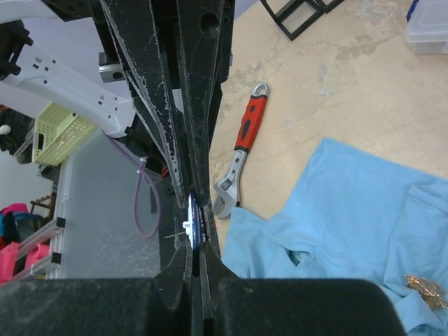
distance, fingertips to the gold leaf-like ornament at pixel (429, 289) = 27.1 centimetres
